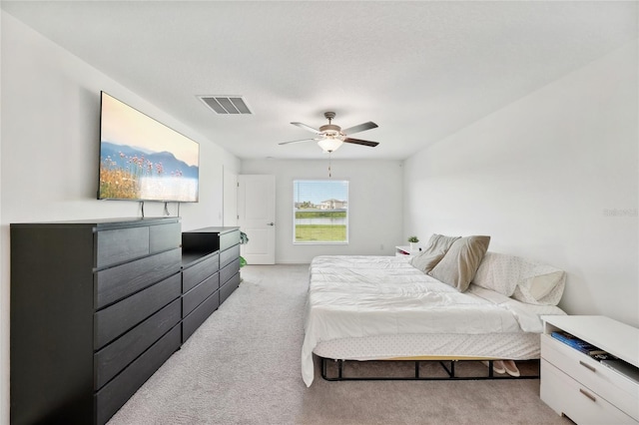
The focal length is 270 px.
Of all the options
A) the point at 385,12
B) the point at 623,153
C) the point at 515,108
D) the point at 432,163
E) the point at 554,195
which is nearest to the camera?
the point at 385,12

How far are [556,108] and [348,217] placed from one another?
4325 mm

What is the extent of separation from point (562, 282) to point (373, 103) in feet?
7.59

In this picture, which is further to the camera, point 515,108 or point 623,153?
point 515,108

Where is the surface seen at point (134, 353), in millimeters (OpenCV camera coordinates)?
(-1306, 996, 1904)

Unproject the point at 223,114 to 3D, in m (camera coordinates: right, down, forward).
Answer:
(-1.14, -1.16, 3.19)

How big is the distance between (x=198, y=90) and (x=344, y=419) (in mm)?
2914

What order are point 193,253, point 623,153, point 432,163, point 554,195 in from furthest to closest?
point 432,163
point 193,253
point 554,195
point 623,153

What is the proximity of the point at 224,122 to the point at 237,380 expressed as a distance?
9.57 feet

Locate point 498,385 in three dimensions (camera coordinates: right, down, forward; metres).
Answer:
(1.34, 1.29, 2.01)

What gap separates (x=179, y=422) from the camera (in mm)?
1674

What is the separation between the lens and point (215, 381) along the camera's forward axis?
6.76 ft

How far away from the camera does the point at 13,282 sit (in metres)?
1.58

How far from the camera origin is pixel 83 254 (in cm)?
156

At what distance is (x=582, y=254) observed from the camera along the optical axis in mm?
2109

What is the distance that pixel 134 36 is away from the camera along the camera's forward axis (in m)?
1.75

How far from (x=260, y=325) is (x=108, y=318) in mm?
1608

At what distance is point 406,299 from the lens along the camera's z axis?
89.6 inches

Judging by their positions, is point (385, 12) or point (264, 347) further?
point (264, 347)

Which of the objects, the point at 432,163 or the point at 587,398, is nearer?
the point at 587,398

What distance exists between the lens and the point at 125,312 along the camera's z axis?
180 centimetres

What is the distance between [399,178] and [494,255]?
3.87 metres

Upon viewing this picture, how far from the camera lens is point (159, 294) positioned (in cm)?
219
